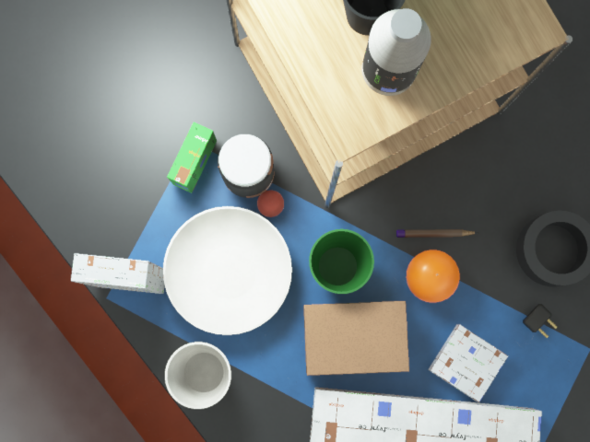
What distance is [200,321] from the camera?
1.412m

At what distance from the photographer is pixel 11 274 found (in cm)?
233.2

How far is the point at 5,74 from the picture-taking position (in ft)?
4.883

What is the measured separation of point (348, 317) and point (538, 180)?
1.203 ft

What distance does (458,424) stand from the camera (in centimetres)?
137.8

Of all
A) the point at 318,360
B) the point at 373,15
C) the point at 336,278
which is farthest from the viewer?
the point at 336,278

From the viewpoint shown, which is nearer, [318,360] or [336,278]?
[318,360]

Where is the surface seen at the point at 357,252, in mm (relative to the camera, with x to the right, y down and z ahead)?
(90, 46, 1424)

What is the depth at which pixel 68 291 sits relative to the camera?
2383mm

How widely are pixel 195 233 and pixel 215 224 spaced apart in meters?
0.031

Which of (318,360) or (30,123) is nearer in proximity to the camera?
(318,360)

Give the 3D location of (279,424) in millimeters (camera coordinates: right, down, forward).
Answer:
(-22, 298, 1432)

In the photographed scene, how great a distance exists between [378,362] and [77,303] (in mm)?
1204

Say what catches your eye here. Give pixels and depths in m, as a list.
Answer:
- jar (246, 166): 1.358 m

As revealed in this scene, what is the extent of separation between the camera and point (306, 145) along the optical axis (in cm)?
146.7

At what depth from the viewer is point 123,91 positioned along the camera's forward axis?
4.876 ft

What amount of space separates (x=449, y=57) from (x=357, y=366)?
1.543ft

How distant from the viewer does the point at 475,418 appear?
1379 millimetres
